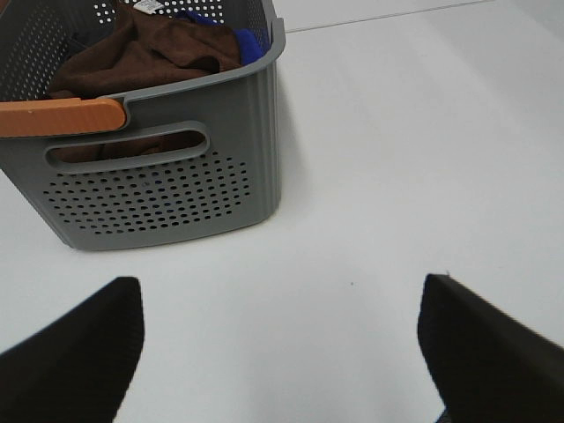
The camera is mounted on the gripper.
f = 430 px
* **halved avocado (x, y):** halved avocado not visible
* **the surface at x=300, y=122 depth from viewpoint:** 57cm
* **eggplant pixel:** not in frame
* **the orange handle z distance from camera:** 29cm
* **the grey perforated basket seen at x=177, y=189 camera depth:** 38cm
